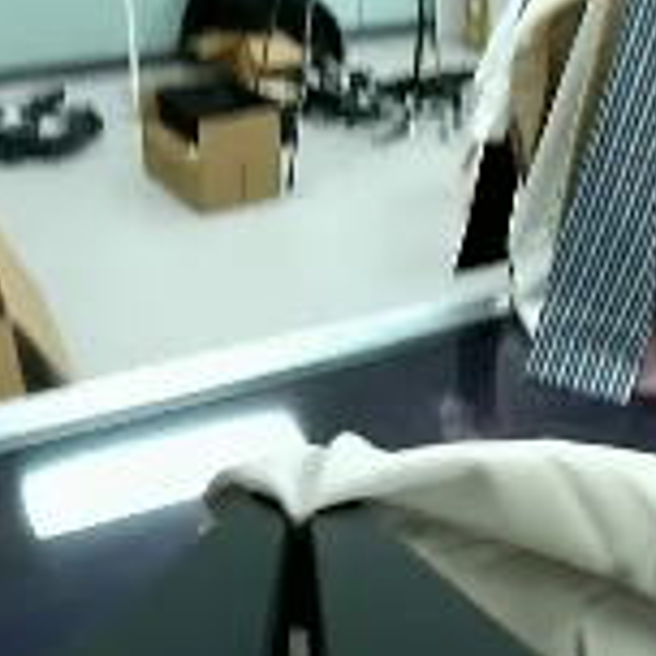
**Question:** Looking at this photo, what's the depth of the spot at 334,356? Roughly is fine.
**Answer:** 1.3 m

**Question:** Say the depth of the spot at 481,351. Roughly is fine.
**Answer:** 1.3 m

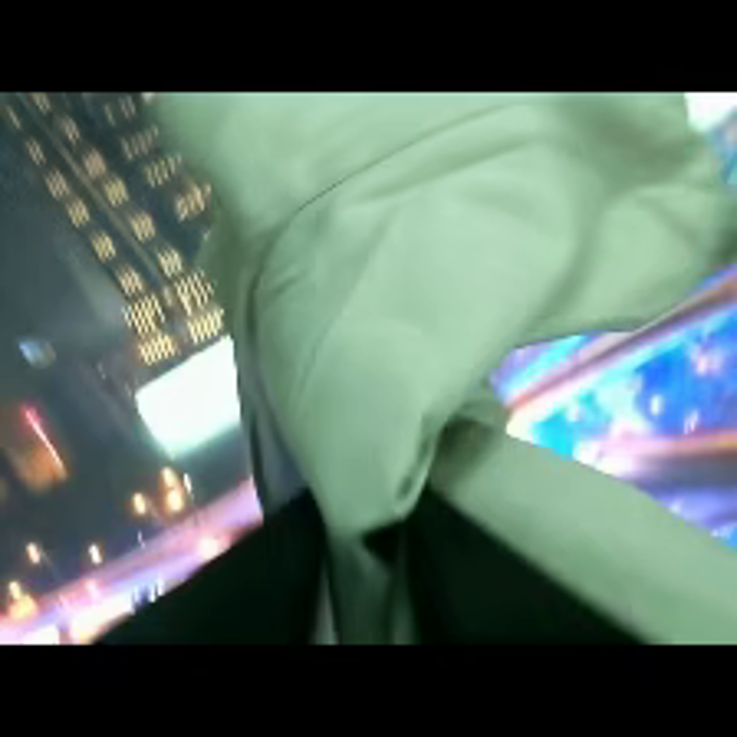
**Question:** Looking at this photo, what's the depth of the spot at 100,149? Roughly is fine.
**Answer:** 0.5 m

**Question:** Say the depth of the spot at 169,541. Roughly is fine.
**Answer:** 0.5 m

